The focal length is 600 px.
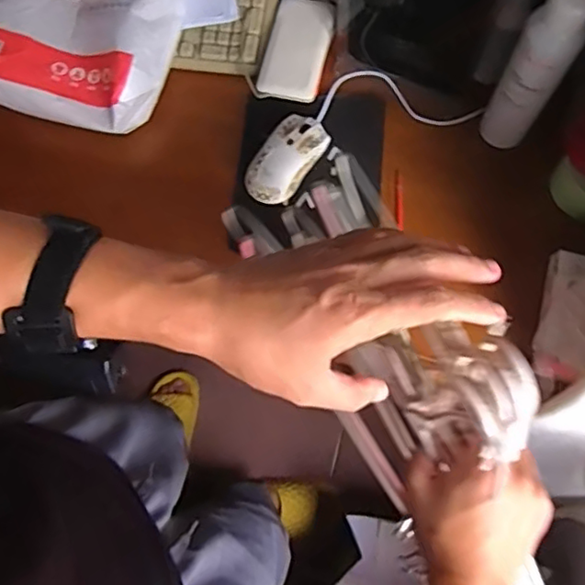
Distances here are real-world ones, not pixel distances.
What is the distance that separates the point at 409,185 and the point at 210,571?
469mm

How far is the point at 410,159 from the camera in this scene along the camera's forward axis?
73.1cm

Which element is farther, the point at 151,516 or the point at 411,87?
the point at 411,87

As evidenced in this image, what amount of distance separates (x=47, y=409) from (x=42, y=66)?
404 mm

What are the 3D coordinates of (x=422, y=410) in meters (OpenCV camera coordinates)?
(0.089, 0.077, 0.427)

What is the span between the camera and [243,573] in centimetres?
68.8

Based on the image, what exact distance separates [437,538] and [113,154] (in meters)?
0.60

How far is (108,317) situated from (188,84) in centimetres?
53.0

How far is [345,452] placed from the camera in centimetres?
149.5

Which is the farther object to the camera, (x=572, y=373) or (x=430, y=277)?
(x=572, y=373)

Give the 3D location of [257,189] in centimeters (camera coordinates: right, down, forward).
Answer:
(-4.3, -12.8, 71.4)

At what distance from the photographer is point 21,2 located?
0.72 metres

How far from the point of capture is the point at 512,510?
16.54 inches

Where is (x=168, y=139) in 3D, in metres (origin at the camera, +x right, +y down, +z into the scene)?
(-0.161, -0.201, 0.753)

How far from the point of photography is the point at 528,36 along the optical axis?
54.4 cm

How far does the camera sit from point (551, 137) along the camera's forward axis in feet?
2.29

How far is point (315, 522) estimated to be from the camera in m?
1.30

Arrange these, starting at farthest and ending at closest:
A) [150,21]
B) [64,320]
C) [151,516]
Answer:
[150,21] → [151,516] → [64,320]

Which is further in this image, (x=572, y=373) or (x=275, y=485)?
(x=275, y=485)

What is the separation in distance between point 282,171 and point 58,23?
13.56 inches

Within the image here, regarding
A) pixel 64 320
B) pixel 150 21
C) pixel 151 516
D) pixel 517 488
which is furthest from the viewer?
pixel 150 21

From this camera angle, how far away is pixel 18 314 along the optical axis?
1.052 feet

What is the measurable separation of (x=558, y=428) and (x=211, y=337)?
0.48m
